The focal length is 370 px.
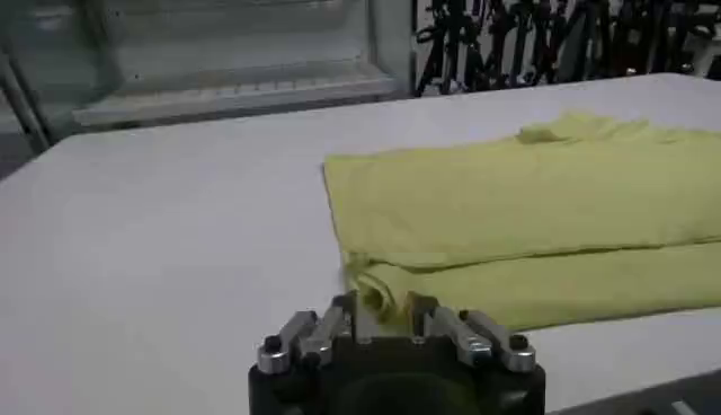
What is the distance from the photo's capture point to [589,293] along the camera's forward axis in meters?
0.260

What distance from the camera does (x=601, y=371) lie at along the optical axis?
0.208m

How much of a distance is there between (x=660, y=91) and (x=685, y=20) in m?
0.906

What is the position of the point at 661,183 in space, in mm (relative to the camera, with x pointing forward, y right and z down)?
(378, 308, -30)

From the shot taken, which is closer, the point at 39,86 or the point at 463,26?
the point at 39,86

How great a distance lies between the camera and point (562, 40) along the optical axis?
141.8 cm

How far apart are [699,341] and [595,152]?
28.7cm

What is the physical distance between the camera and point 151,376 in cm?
21.8

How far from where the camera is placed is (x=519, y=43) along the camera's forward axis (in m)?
1.300

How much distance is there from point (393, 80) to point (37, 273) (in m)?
0.955

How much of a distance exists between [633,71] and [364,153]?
128.0 cm

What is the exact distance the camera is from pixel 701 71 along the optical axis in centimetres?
132.5

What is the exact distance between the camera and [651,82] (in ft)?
2.407

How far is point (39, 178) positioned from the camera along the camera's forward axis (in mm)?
477

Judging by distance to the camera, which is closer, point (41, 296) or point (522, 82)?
point (41, 296)

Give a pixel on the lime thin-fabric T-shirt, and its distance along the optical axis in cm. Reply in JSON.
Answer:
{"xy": [530, 202], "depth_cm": 35.7}

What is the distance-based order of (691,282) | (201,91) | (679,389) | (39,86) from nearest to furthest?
1. (679,389)
2. (691,282)
3. (39,86)
4. (201,91)

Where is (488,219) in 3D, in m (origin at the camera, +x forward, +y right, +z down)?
(0.334, 0.114, 0.006)
